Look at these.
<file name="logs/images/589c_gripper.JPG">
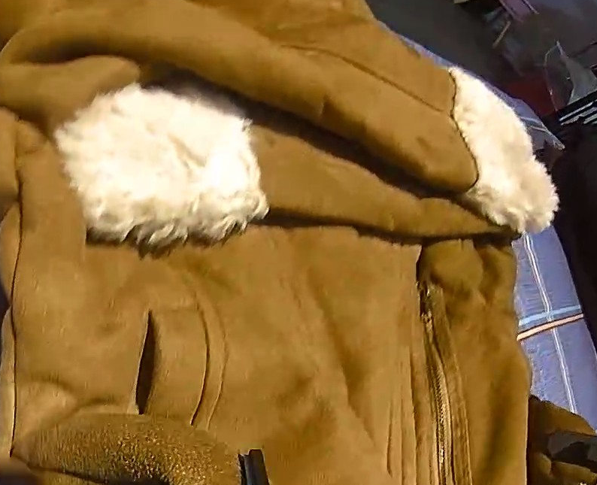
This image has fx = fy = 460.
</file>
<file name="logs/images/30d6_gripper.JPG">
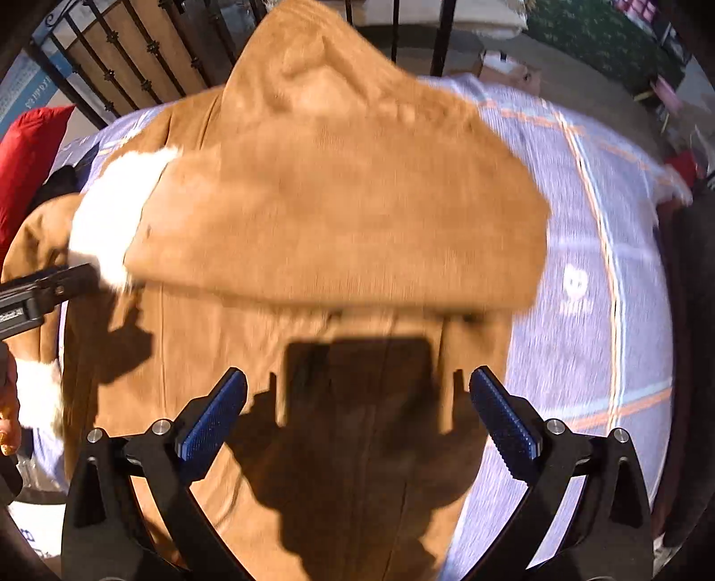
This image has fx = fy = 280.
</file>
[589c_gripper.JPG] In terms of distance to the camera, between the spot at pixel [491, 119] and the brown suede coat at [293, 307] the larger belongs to the spot at pixel [491, 119].
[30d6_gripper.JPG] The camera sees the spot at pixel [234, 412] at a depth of 9 cm.
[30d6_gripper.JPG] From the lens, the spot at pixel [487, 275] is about 13 cm away.
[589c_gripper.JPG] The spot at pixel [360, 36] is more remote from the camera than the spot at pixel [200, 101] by 10 cm.
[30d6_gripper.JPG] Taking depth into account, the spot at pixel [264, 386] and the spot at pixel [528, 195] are 21 cm apart.
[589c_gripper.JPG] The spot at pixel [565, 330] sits 51 cm from the camera.
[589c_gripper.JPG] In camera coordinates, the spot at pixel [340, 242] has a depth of 29 cm.
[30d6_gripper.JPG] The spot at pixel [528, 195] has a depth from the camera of 14 cm.
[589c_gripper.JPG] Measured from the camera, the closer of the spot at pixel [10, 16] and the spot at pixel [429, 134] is the spot at pixel [10, 16].
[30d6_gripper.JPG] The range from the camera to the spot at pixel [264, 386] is 17 cm.
